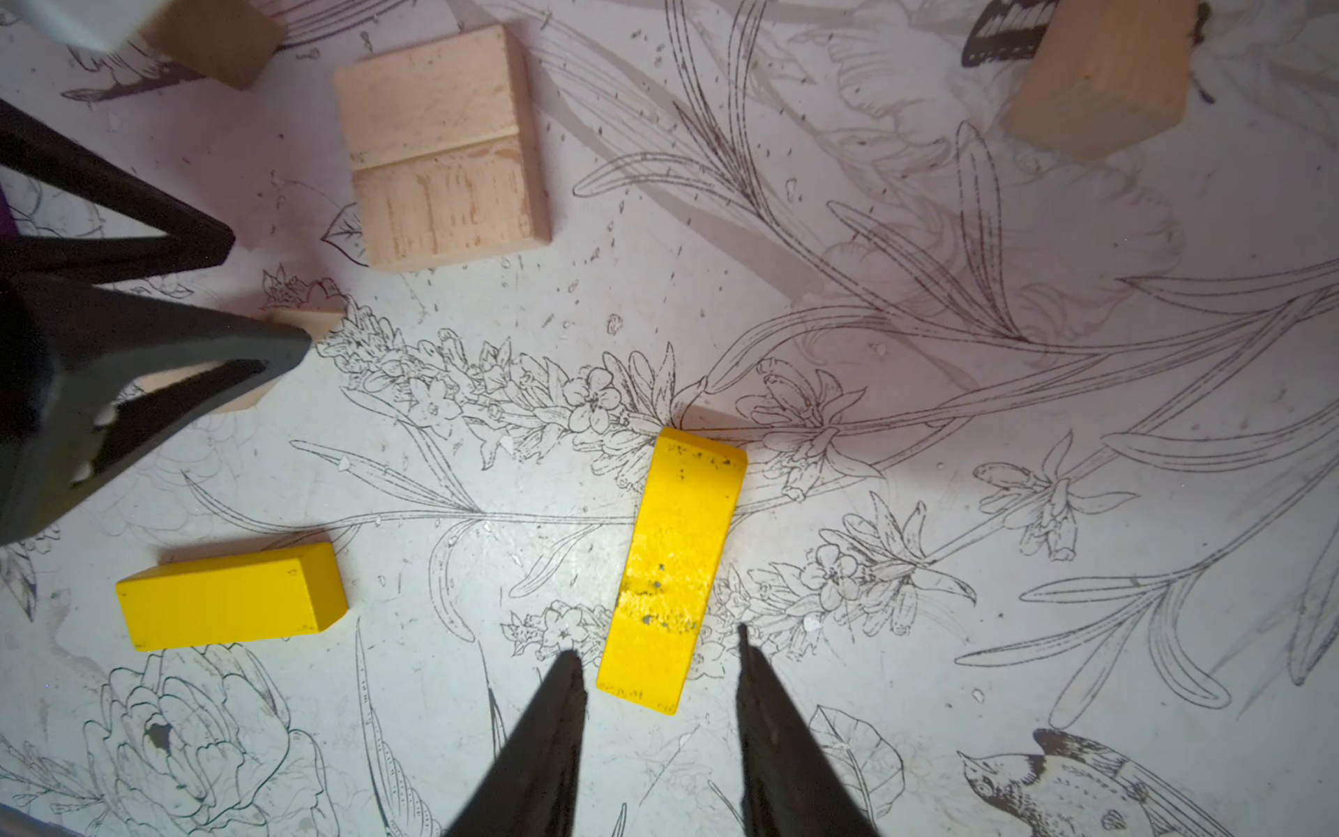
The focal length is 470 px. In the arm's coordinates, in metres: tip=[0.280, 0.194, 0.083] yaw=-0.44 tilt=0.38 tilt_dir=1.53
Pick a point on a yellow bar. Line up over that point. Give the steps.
Yellow bar: at (673, 565)
Going straight down, the gripper lands at: (691, 552)
Gap right in the image ≈ -0.006 m
Gap up in the image ≈ -0.004 m
Image right, in the arm's axes = (cos(yaw), sin(yaw)) = (cos(-0.44), sin(-0.44)) = (0.905, -0.426)
Image up, in the arm's axes = (-sin(yaw), cos(yaw)) = (0.426, 0.905)
Move = gap right × image right + gap up × image up = -0.006 × (0.905, -0.426) + (-0.004) × (0.426, 0.905) = (-0.007, -0.001) m
Target = tip + move = (0.280, 0.194) + (-0.007, -0.001) = (0.273, 0.193) m
Distance to move = √((-0.007)² + (-0.001)²) = 0.007 m
Lined up already (within 0.02 m)? 0.007 < 0.02, so yes
